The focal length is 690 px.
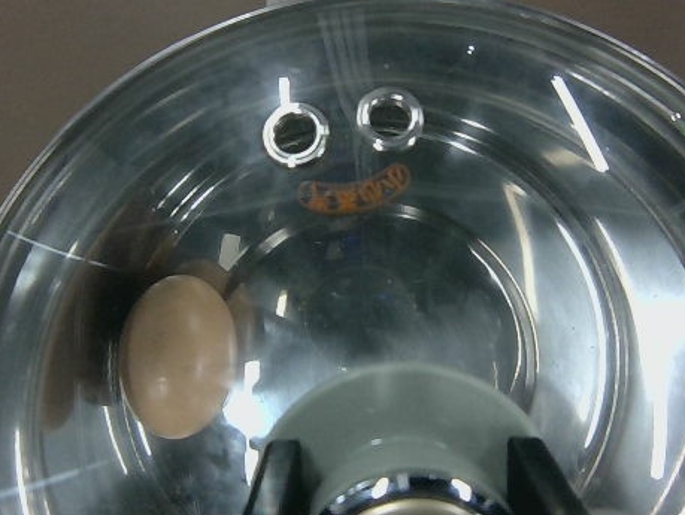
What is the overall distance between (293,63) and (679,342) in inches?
5.81

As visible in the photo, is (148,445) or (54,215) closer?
(54,215)

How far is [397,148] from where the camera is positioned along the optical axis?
0.23 metres

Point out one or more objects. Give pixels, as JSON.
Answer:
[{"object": "clear glass lid", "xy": [587, 244]}]

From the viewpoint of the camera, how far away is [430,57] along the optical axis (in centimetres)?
19.4

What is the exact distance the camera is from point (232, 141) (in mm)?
213

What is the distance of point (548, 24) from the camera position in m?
0.18

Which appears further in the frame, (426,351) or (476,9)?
(426,351)

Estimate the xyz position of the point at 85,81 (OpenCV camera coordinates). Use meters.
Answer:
(-0.114, -0.078, 0.305)

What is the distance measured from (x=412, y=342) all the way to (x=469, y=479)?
5.58 inches

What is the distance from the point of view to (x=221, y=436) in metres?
0.26

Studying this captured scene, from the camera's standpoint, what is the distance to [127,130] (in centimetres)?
18.9

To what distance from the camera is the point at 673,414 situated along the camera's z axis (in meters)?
0.22

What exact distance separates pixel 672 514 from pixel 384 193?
14.1 centimetres

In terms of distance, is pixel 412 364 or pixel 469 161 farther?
pixel 469 161

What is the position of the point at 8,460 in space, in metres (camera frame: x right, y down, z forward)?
(-0.093, 0.057, 0.197)

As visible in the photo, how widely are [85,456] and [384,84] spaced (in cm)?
14.9

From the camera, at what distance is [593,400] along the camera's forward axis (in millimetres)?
256
